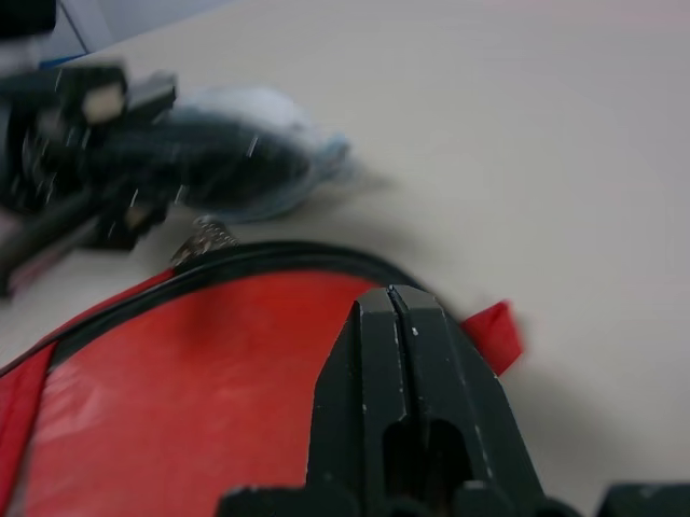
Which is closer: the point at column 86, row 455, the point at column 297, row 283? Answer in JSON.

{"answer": "point at column 86, row 455"}

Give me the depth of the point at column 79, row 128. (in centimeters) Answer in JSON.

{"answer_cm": 15.0}

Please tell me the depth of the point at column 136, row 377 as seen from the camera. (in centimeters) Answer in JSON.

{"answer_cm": 17.0}

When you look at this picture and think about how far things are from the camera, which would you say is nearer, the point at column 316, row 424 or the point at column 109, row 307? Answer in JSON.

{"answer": "point at column 316, row 424"}

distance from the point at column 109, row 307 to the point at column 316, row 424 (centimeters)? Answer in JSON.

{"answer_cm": 16.6}

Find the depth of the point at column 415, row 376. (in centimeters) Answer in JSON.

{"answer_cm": 6.5}

